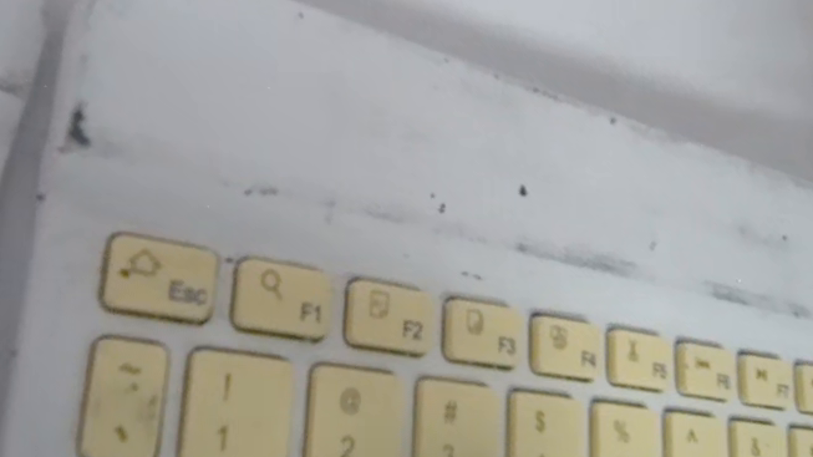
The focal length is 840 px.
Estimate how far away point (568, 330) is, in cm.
13.0
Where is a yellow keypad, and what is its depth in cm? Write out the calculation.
Pixel: (277, 293)
Opposite edges: (233, 292), (330, 305)
Span in the image = √((330 - 233)² + (305 - 292)²) = 98 px
Real span ≈ 1.3 cm
Distance from the camera = focal length × real span / span in the image = 840 × 1.3 / 98 = 11.1 cm
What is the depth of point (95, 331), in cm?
9.8
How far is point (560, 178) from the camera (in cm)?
13.7
